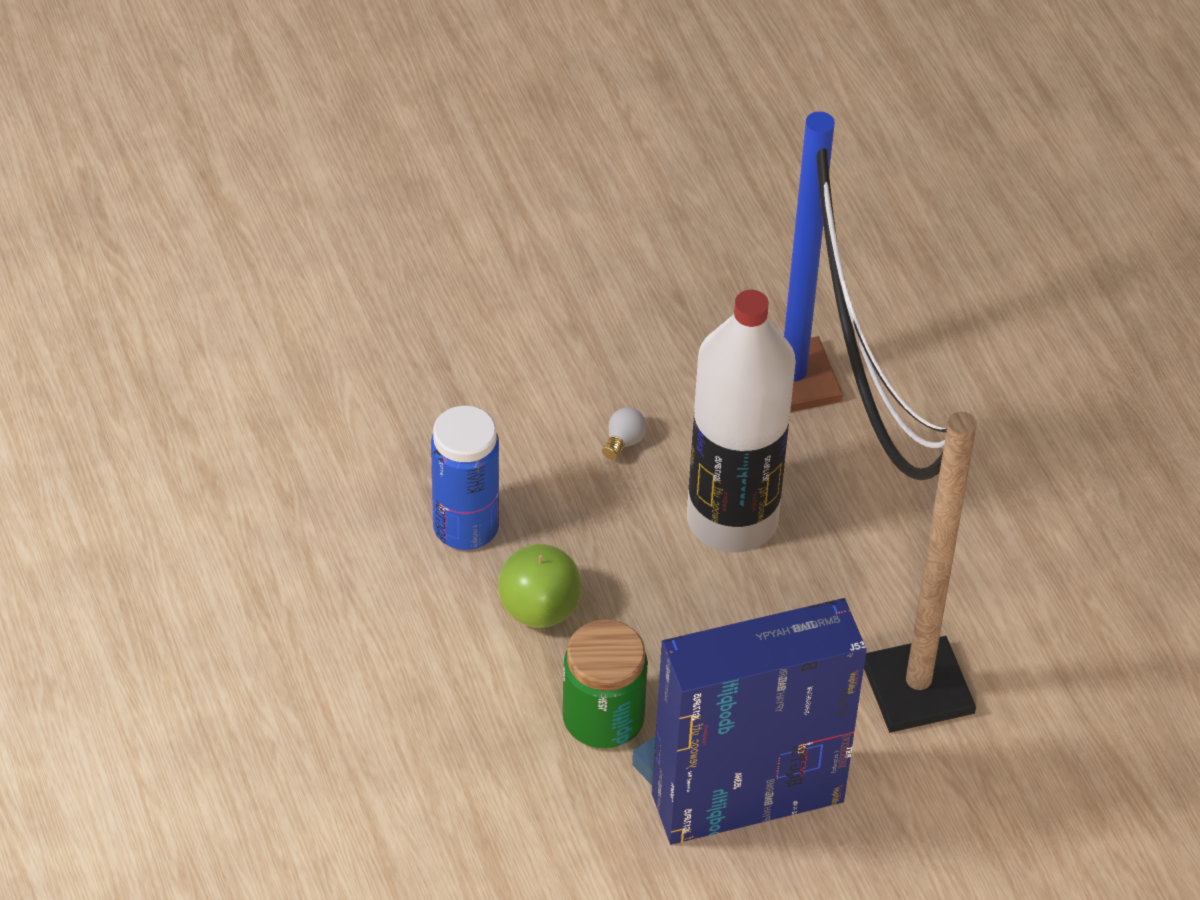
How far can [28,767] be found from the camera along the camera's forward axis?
3.083m

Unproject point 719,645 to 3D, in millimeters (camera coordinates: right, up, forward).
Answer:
(101, -165, 2891)

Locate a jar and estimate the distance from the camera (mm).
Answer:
(465, 477), 3152 mm

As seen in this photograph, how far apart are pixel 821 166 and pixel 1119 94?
25.38 inches

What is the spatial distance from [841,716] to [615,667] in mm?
211

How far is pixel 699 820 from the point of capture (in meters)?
3.030

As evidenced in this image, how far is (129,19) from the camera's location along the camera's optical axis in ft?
12.060

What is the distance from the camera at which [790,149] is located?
11.746 ft

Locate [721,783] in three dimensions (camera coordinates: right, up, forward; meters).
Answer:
(0.106, -0.291, 2.992)

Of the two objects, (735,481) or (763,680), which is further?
(735,481)

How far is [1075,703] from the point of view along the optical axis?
315.4 centimetres

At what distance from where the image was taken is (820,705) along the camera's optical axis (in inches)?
115.78

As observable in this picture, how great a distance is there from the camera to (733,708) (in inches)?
114.31

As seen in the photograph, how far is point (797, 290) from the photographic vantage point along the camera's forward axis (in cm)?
326.1

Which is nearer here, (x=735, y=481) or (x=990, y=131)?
(x=735, y=481)

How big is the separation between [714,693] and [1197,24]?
1199mm

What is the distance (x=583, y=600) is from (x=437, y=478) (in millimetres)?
181

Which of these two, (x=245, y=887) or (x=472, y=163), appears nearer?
(x=245, y=887)
